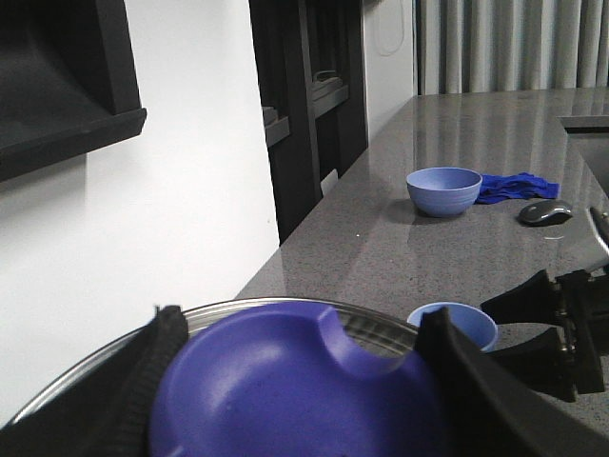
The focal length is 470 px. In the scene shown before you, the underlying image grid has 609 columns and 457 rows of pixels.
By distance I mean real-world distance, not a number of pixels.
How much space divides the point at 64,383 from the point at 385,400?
12.6 centimetres

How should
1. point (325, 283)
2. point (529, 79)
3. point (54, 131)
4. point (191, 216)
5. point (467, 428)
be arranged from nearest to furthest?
point (467, 428), point (54, 131), point (191, 216), point (325, 283), point (529, 79)

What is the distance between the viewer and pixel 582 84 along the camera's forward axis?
214.9 centimetres

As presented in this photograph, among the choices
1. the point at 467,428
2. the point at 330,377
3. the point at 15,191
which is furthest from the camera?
the point at 15,191

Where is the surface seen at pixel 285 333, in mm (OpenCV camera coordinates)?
(-5, 30, 114)

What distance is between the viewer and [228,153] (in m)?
0.681

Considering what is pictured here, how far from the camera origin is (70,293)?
1.387 feet

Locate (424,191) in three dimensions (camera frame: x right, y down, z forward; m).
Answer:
(0.227, -0.033, 0.889)

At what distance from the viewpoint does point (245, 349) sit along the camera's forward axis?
0.365 feet

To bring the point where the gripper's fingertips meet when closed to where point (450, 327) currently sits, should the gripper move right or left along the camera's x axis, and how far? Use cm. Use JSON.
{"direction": "right", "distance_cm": 3.2}

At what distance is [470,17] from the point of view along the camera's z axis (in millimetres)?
2244

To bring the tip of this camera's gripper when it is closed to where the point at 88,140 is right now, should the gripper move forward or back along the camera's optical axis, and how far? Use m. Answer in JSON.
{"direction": "forward", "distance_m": 0.244}

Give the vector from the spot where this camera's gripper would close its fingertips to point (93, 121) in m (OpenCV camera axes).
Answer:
(-0.164, -0.102, 0.252)

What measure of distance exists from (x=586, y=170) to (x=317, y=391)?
3.949 ft

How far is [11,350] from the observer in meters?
0.370

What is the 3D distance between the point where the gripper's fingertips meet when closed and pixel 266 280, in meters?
0.642

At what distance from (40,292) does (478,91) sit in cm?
229.2

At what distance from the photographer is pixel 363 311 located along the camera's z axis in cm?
19.7

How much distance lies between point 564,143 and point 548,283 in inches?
40.83

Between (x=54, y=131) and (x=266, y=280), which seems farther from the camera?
(x=266, y=280)

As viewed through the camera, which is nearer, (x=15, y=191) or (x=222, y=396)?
(x=222, y=396)

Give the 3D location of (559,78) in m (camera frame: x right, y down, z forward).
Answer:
(1.170, -0.602, 2.182)

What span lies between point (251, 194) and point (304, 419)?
66.5cm

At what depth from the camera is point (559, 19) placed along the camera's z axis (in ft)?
6.907

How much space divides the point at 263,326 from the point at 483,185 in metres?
0.983

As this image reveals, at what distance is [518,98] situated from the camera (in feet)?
6.741

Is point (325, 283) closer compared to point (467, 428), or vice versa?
point (467, 428)
